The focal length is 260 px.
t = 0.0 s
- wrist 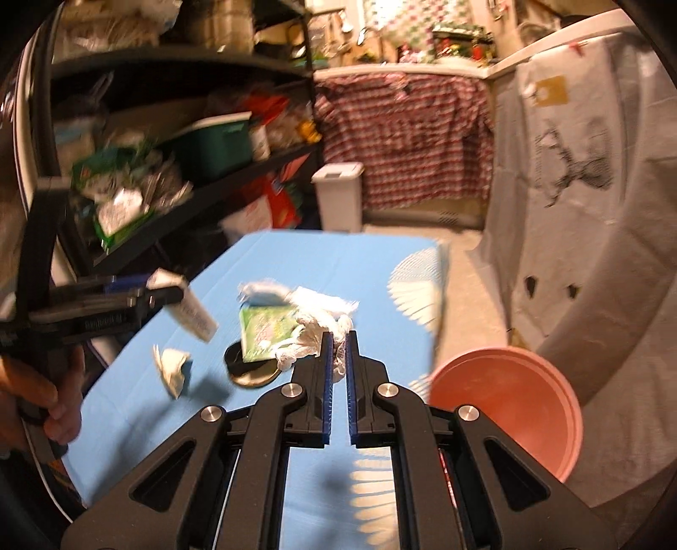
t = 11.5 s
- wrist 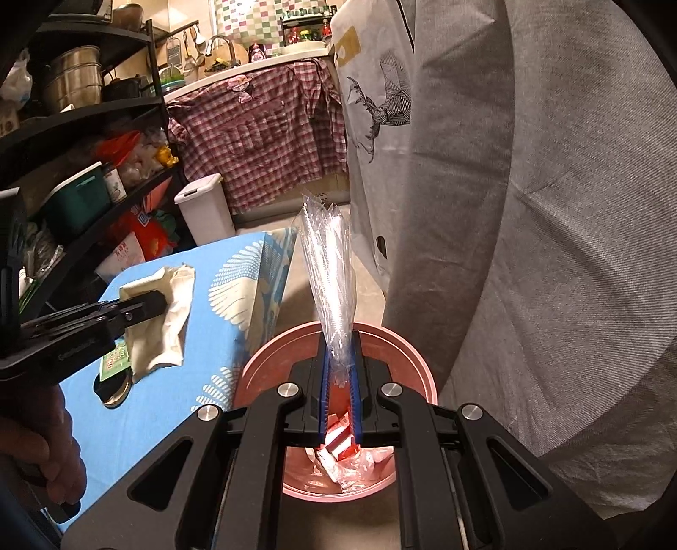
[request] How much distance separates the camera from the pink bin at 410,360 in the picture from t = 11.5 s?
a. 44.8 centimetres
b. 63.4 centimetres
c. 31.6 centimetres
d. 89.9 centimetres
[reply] c
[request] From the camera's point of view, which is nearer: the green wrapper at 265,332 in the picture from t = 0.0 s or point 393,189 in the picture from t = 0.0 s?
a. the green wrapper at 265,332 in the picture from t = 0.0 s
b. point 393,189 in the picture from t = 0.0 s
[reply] a
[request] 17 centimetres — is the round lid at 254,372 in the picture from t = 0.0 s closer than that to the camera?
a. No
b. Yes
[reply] a
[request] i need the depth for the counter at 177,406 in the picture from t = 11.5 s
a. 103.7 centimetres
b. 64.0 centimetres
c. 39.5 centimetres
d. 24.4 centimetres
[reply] d
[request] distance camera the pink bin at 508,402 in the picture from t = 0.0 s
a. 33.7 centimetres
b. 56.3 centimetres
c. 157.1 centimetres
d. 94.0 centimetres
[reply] a
